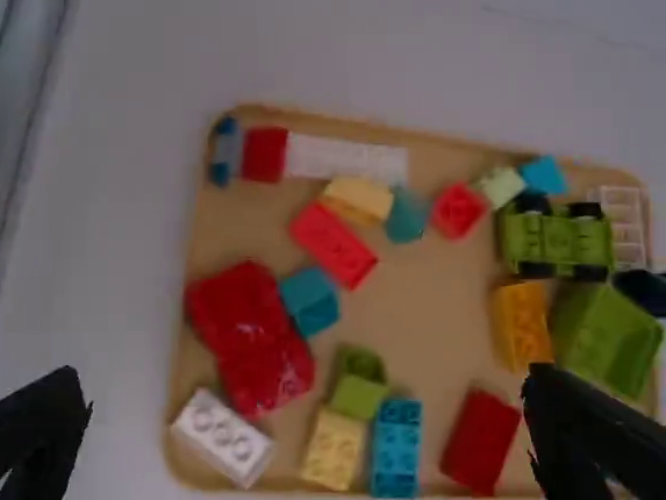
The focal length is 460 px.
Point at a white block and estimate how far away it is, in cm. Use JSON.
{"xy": [221, 437], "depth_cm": 29.0}
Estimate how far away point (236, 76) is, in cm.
34.8
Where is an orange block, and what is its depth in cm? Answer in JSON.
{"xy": [523, 325], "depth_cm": 33.6}
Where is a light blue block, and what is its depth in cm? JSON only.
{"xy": [396, 447], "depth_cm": 30.4}
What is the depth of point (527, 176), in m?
0.35
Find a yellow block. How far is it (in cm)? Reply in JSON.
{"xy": [334, 447], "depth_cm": 29.8}
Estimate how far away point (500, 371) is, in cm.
34.8
